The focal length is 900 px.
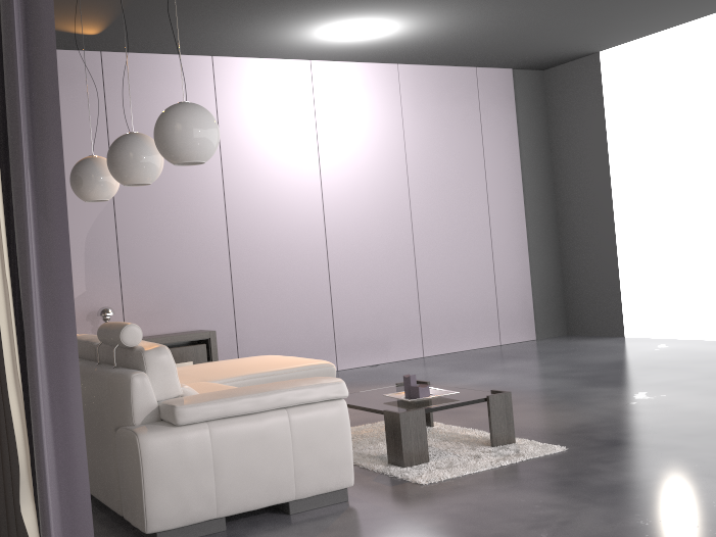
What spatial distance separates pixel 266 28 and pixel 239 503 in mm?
4729

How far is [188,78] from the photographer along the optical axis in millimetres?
8060

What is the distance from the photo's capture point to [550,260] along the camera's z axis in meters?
10.1

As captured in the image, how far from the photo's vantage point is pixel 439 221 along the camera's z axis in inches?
368

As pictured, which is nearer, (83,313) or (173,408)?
(173,408)

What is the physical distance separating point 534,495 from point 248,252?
4.96 m

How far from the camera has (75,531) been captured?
188 centimetres

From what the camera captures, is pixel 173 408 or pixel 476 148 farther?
pixel 476 148

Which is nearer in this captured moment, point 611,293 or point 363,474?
point 363,474

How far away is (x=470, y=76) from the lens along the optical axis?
31.6 ft

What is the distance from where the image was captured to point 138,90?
7829 millimetres

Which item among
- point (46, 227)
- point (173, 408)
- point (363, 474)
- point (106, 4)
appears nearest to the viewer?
point (46, 227)

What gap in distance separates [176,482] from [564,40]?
21.7ft

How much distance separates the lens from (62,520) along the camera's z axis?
1.87 m

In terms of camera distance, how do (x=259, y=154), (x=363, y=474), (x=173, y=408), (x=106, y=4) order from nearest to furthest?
(x=173, y=408)
(x=363, y=474)
(x=106, y=4)
(x=259, y=154)

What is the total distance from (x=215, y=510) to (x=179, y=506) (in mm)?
153

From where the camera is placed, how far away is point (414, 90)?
926cm

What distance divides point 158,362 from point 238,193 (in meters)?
4.61

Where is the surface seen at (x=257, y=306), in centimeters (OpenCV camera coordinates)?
(-92, 35, 831)

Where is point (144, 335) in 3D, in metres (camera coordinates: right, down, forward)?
(-1.83, 0.57, 7.78)

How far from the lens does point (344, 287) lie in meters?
8.77

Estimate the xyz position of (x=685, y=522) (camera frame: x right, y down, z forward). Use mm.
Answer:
(1175, 909, 3244)

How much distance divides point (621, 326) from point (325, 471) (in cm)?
633
